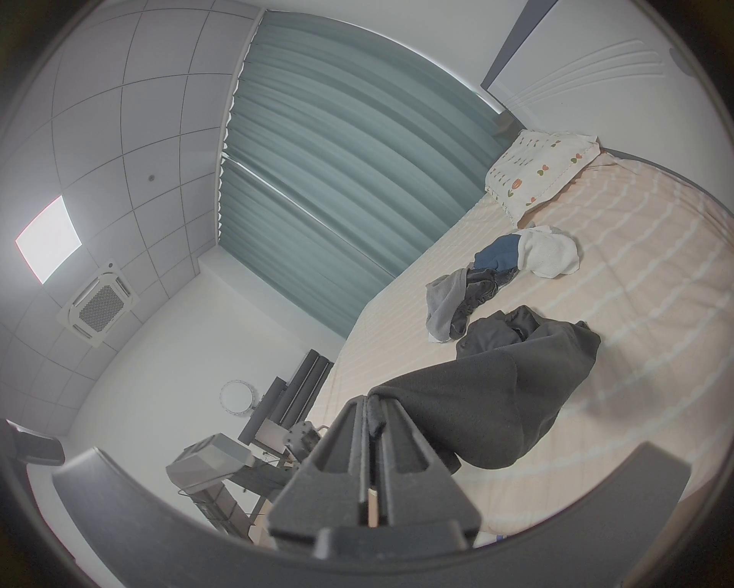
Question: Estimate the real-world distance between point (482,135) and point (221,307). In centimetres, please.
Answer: Just about 391.1 centimetres.

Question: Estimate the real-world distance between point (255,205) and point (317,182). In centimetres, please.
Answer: Just about 98.0 centimetres.

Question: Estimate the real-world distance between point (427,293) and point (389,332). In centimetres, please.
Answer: Just about 46.4 centimetres.

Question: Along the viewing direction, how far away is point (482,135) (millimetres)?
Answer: I'd estimate 1036 millimetres.

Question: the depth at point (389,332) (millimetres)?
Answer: 1066 millimetres from the camera.

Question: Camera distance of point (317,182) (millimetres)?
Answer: Maybe 1695 millimetres.

